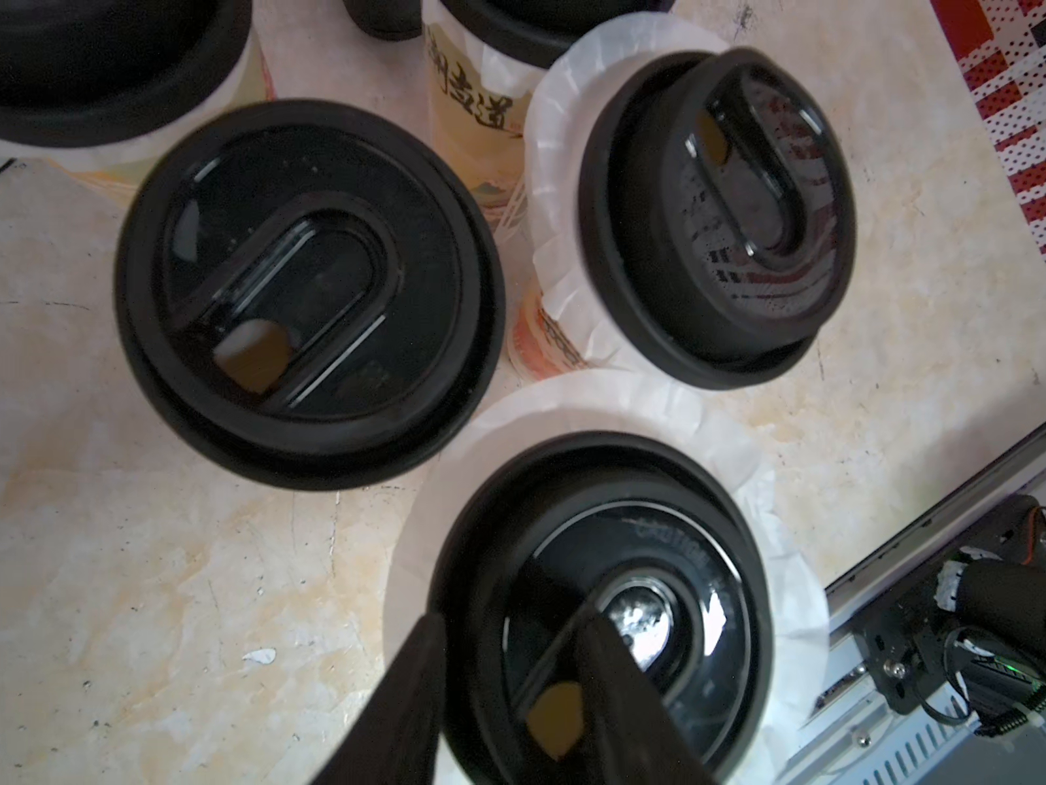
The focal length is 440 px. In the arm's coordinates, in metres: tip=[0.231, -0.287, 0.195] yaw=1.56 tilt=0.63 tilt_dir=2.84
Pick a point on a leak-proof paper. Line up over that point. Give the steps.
Leak-proof paper: pixel (623, 406)
Spot straight below the gripper: (509, 637)
Offset right in the image ≈ 0.033 m
Offset up in the image ≈ 0.048 m
Image right, in the arm's axes = (cos(yaw), sin(yaw)) = (cos(1.56), sin(1.56)) = (0.011, 1.000)
Image up, in the arm's axes = (-sin(yaw), cos(yaw)) = (-1.000, 0.011)
Move = offset right × image right + offset up × image up = 0.033 × (0.011, 1.000) + 0.048 × (-1.000, 0.011) = (-0.048, 0.034) m
Target = tip + move = (0.231, -0.287) + (-0.048, 0.034) = (0.183, -0.253) m
Length of the move = √((-0.048)² + 0.034²) = 0.059 m
Already lined up (within 0.02 m)? 0.059 ≥ 0.02, so no
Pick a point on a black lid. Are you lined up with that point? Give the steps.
Black lid: pixel (623, 516)
Spot straight below the gripper: (509, 637)
Offset right in the image ≈ 0.024 m
Offset up in the image ≈ 0.024 m
Image right, in the arm's axes = (cos(yaw), sin(yaw)) = (cos(1.56), sin(1.56)) = (0.011, 1.000)
Image up, in the arm's axes = (-sin(yaw), cos(yaw)) = (-1.000, 0.011)
Move = offset right × image right + offset up × image up = 0.024 × (0.011, 1.000) + 0.024 × (-1.000, 0.011) = (-0.024, 0.024) m
Target = tip + move = (0.231, -0.287) + (-0.024, 0.024) = (0.207, -0.263) m
Length of the move = √((-0.024)² + 0.024²) = 0.034 m
Lined up (within 0.02 m)? 0.034 ≥ 0.02, so no
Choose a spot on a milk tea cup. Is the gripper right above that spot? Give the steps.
Milk tea cup: pixel (472, 136)
Spot straight below the gripper: (509, 637)
Offset right in the image ≈ -0.002 m
Offset up in the image ≈ 0.155 m
Image right, in the arm's axes = (cos(yaw), sin(yaw)) = (cos(1.56), sin(1.56)) = (0.011, 1.000)
Image up, in the arm's axes = (-sin(yaw), cos(yaw)) = (-1.000, 0.011)
Move = offset right × image right + offset up × image up = -0.002 × (0.011, 1.000) + 0.155 × (-1.000, 0.011) = (-0.155, 0.000) m
Target = tip + move = (0.231, -0.287) + (-0.155, 0.000) = (0.076, -0.287) m
Length of the move = √((-0.155)² + 0.000²) = 0.155 m
Lined up (within 0.02 m)? 0.155 ≥ 0.02, so no
